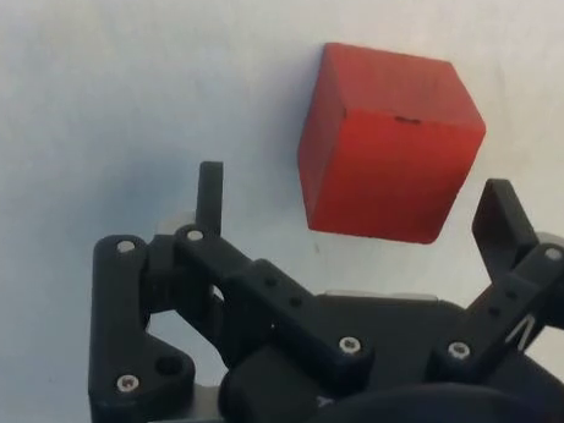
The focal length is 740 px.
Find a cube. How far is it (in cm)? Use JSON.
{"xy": [392, 136], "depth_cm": 24.0}
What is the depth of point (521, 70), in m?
0.284
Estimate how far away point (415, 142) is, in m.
0.242
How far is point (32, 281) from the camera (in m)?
0.338
